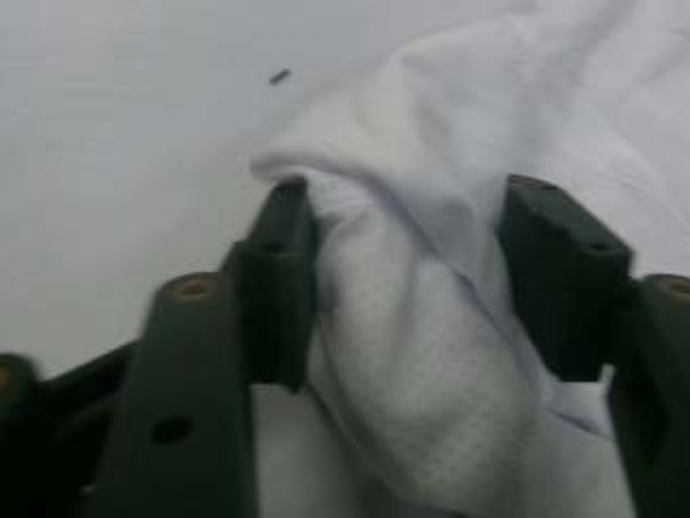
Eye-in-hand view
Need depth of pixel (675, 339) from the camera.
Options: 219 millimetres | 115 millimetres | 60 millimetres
60 millimetres
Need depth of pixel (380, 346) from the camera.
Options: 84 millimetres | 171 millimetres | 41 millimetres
84 millimetres
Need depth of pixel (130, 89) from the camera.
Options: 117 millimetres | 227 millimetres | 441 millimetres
117 millimetres
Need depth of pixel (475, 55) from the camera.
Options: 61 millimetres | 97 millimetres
97 millimetres
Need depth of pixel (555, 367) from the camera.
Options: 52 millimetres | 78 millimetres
78 millimetres
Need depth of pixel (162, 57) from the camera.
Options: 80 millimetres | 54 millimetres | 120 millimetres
120 millimetres
